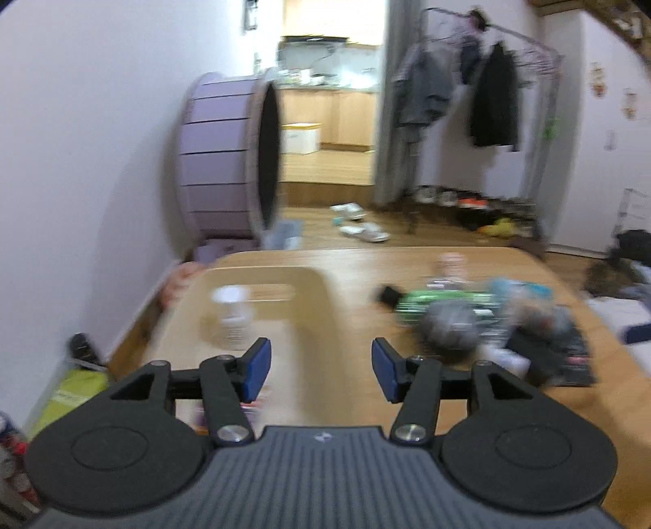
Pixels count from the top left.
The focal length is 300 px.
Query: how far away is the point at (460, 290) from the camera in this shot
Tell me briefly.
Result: 32.5 centimeters, roughly.
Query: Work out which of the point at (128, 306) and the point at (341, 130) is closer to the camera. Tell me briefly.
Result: the point at (128, 306)
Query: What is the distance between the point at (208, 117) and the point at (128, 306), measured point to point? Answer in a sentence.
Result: They're about 69.9 centimeters apart.
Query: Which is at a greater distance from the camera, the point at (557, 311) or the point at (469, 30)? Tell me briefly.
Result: the point at (469, 30)
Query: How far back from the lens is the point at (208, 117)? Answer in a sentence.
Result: It's roughly 89.3 centimeters from the lens.
